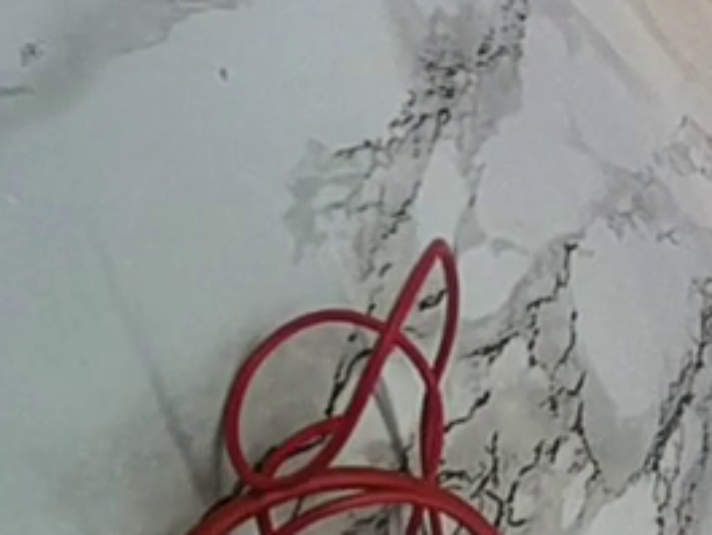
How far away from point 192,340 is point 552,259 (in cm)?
9.2

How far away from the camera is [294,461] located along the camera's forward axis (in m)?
0.13

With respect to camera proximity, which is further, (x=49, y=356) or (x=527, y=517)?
(x=527, y=517)

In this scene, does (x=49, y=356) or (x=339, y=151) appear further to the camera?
(x=339, y=151)

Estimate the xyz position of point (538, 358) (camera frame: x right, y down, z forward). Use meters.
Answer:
(0.036, 0.018, 0.177)

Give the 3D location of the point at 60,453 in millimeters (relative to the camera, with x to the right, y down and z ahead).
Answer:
(-37, 23, 107)

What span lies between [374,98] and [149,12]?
4.7 centimetres

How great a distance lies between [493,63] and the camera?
201 millimetres

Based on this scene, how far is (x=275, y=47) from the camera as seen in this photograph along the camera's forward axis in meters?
0.16

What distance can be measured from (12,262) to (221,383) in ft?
0.11

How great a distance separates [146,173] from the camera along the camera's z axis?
13.0 cm

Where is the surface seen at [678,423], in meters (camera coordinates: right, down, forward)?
(0.078, 0.036, 0.207)

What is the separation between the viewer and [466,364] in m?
0.16

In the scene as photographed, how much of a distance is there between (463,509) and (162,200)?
0.217ft

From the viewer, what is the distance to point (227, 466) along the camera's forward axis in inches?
4.84

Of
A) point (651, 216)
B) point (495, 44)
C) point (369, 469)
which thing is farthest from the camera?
point (651, 216)

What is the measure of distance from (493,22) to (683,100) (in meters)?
0.10

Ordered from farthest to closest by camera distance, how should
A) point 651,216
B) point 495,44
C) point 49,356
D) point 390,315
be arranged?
point 651,216
point 495,44
point 390,315
point 49,356

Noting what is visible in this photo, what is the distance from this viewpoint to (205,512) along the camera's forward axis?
0.387 feet

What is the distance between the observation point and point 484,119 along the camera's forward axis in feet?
0.63

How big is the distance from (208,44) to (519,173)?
0.254 ft

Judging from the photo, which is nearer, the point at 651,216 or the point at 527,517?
the point at 527,517

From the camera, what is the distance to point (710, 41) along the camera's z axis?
30.9 centimetres
